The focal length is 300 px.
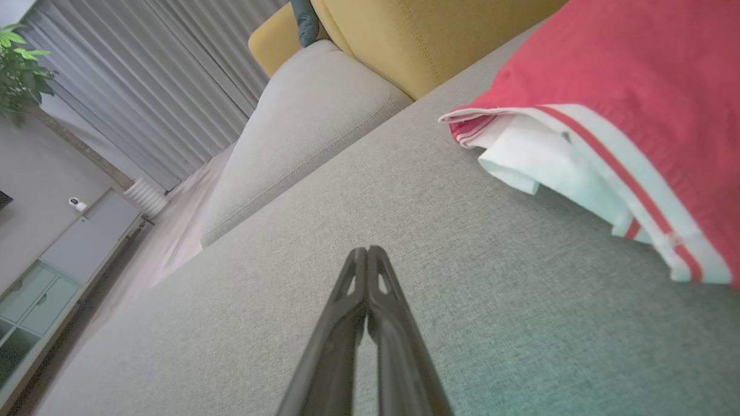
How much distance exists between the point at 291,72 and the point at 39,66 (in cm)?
272.1

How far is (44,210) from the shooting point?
90.81 inches

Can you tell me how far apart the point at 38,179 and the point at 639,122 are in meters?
3.735

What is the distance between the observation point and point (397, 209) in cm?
22.7

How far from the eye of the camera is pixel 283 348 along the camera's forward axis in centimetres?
18.8

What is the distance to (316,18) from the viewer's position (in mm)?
2126

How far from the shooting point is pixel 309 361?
59 millimetres

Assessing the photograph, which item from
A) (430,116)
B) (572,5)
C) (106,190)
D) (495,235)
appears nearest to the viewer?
(495,235)

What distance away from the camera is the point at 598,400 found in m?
0.101

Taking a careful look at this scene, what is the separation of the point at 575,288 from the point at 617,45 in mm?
110

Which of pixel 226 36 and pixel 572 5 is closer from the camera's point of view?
pixel 572 5

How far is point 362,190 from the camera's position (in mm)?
275

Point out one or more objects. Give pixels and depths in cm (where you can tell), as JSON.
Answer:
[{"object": "plant", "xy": [6, 68]}, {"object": "cabinet", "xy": [61, 257], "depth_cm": 194.6}, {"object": "garment", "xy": [637, 93], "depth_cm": 12.1}]

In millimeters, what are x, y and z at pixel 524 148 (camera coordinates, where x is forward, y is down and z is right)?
(151, -29, 76)

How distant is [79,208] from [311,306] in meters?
3.523

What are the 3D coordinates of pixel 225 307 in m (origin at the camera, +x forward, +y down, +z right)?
(0.258, 0.089, -0.129)

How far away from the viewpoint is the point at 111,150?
325.9cm

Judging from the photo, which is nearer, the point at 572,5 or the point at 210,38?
the point at 572,5
